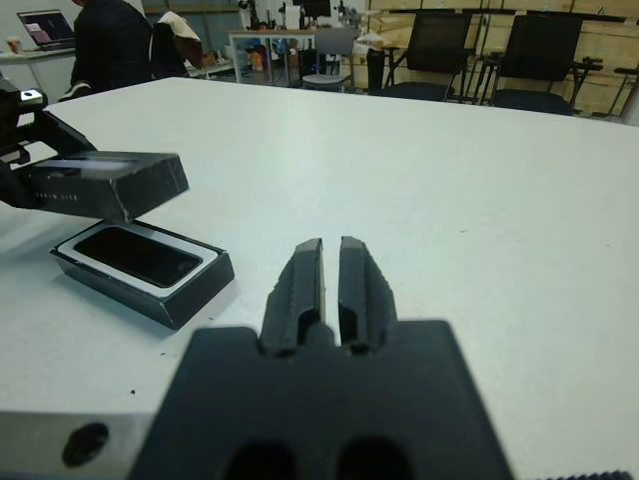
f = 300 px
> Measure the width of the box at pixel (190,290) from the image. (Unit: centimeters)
5.4cm.
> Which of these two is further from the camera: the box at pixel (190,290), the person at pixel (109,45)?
The person.
